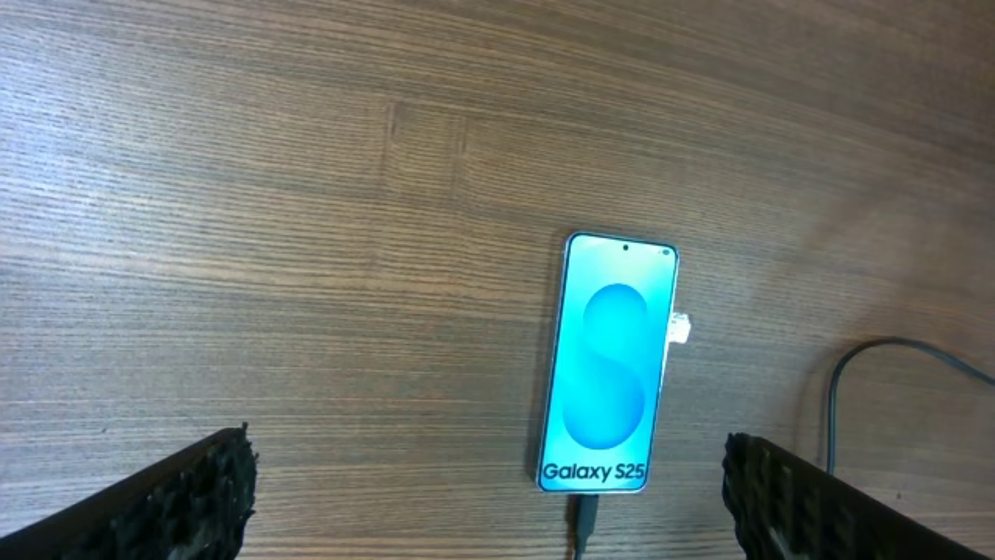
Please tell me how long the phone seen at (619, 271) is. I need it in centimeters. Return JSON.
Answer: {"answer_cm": 14.4}
